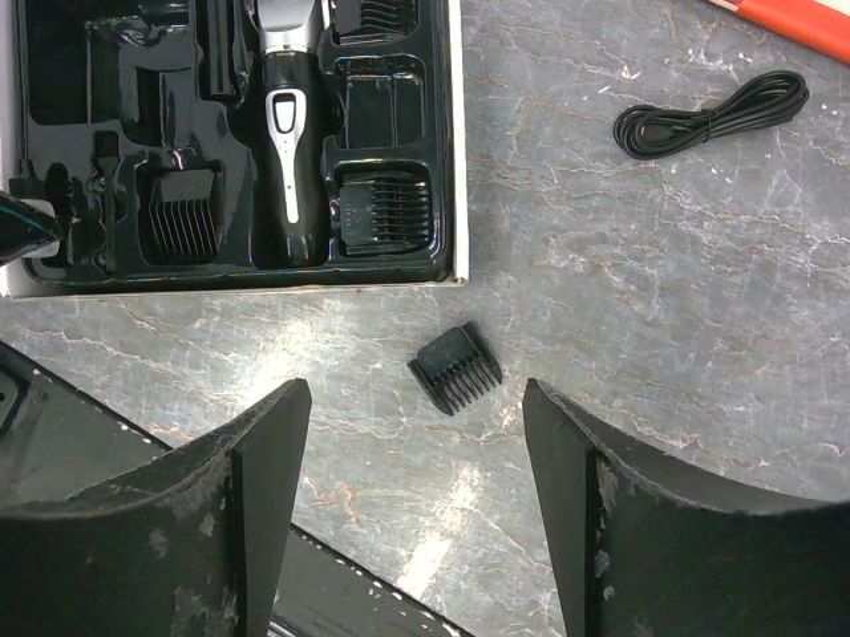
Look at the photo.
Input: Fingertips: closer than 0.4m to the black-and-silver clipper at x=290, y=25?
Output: Yep
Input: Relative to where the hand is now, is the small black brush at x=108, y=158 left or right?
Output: Left
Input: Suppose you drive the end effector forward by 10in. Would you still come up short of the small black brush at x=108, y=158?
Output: Nope
